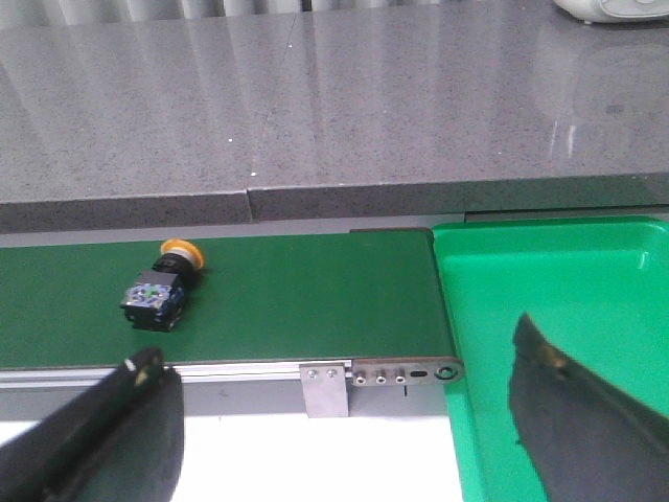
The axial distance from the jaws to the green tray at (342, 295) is 28.8 cm.
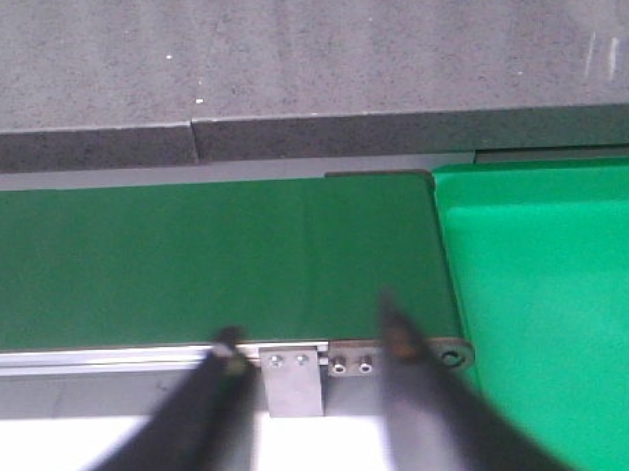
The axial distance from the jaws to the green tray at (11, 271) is 29.2 cm.
